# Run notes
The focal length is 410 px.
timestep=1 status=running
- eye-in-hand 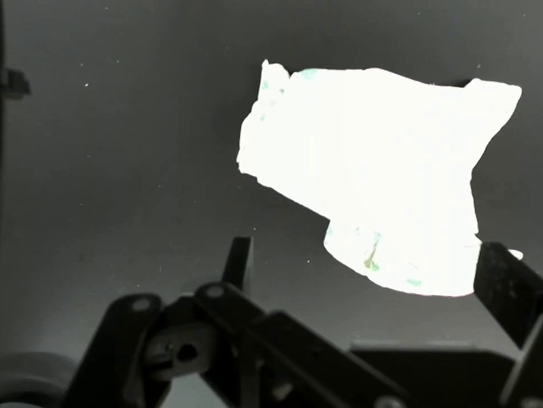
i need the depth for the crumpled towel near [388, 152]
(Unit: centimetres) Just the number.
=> 29.5
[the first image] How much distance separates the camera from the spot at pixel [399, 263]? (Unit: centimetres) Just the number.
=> 33.4
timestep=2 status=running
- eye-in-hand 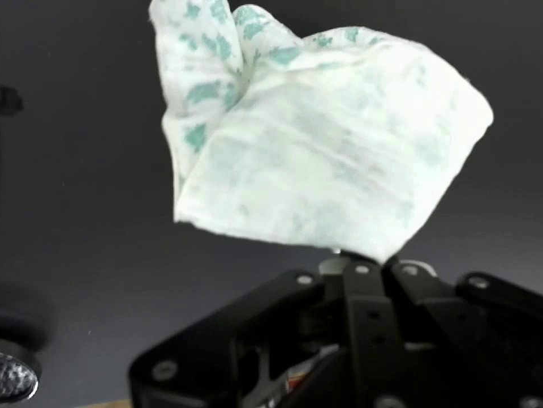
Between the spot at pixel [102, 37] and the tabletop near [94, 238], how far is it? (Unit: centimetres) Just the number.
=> 17.4
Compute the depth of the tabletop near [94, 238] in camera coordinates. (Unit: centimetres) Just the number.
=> 37.5
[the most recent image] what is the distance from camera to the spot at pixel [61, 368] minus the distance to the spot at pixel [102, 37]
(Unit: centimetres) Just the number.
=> 18.7
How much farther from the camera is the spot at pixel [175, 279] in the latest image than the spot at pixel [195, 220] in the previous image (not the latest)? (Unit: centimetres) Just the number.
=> 7.7
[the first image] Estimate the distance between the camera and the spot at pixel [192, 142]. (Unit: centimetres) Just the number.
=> 30.5
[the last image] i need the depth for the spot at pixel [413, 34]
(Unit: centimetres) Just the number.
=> 30.6
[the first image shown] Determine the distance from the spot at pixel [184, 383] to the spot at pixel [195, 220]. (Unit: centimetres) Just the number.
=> 20.6
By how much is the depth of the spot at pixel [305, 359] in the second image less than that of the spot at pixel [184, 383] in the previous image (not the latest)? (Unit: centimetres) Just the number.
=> 32.0
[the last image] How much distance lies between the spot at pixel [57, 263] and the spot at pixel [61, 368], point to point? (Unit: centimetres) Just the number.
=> 15.7
